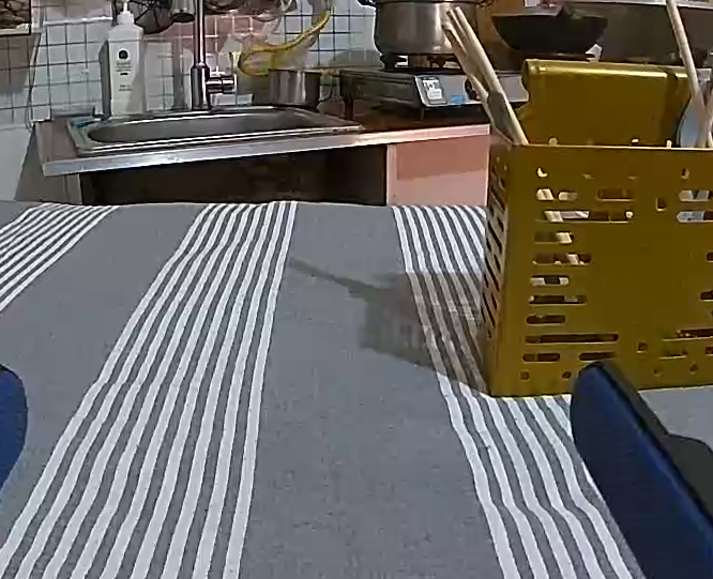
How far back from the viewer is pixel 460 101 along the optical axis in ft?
4.237

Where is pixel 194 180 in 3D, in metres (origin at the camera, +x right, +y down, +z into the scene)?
(-0.279, -0.186, 1.102)

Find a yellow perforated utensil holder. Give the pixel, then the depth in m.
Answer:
(633,270), 0.304 m

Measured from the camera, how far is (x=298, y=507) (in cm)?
24.5

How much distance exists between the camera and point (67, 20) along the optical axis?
1325 mm

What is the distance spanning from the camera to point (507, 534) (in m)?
0.231

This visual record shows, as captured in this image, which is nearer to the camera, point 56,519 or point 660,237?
point 56,519

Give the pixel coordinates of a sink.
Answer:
(188, 131)

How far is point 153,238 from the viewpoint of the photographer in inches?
20.94

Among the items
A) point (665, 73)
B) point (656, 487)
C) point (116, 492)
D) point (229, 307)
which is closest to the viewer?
point (656, 487)

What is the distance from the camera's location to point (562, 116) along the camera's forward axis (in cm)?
35.0

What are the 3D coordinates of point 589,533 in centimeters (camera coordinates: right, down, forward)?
(8.9, 9.5, 22.9)

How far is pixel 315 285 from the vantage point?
45.8 cm

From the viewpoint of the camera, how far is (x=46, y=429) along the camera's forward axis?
275 mm

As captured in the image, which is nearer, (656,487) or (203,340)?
(656,487)

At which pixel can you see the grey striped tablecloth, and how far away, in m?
(253, 468), 0.267 m

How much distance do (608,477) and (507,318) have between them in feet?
0.743

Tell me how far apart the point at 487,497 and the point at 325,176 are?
41.62 inches

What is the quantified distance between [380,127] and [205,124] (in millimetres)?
367

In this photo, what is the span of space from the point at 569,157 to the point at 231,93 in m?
1.340
